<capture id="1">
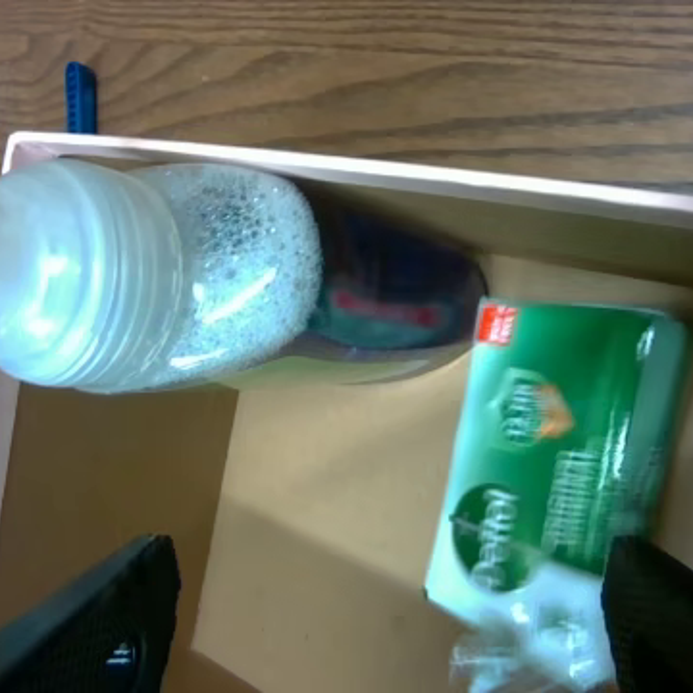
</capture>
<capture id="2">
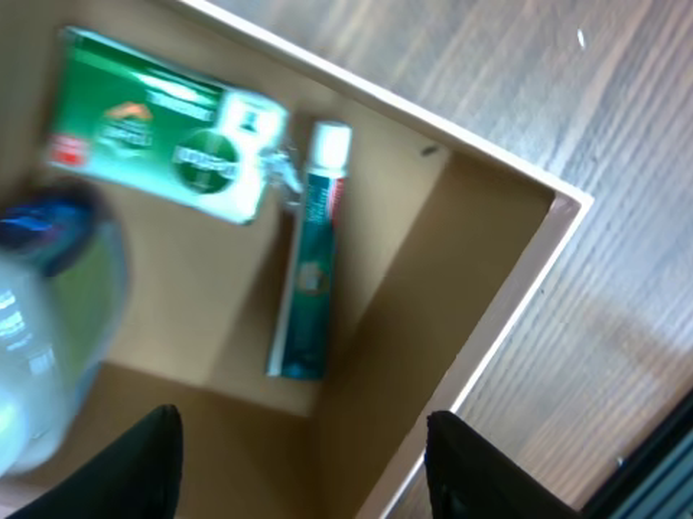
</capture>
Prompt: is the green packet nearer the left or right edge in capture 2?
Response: Left

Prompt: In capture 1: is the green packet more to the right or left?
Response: Right

